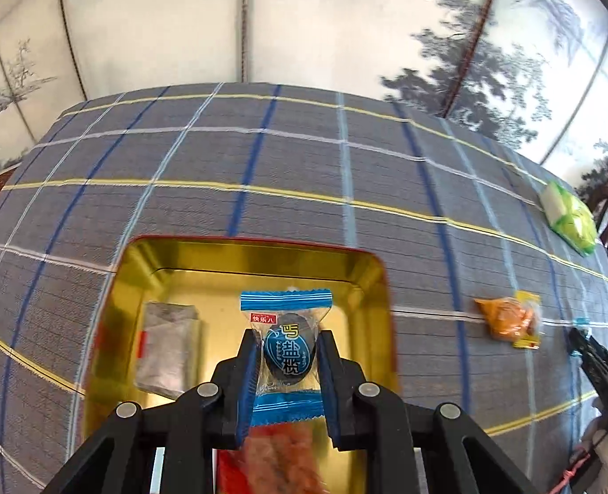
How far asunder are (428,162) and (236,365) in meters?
0.357

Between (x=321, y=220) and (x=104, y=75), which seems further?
(x=104, y=75)

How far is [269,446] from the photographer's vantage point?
0.118m

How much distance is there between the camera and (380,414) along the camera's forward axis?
0.201 ft

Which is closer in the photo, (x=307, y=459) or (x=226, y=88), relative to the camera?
(x=307, y=459)

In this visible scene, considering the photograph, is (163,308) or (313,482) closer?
(313,482)

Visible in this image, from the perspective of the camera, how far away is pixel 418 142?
364 mm

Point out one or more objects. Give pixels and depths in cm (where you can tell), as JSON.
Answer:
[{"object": "gold tin", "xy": [362, 269], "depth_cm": 19.0}, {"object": "blue-ended clear snack packet", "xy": [287, 354]}]

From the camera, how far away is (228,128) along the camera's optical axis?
323 mm

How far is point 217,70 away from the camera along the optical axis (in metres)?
0.533

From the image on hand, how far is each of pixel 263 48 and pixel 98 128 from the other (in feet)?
1.277

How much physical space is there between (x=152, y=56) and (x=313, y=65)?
399 millimetres

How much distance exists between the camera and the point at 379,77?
0.524 metres

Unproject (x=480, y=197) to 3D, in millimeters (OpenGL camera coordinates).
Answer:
(246, 73, -318)

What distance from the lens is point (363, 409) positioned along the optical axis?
6.7 cm

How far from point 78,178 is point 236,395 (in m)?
0.356

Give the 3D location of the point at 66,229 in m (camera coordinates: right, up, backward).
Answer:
(-0.257, 0.026, -0.212)

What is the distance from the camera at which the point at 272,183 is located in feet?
0.891
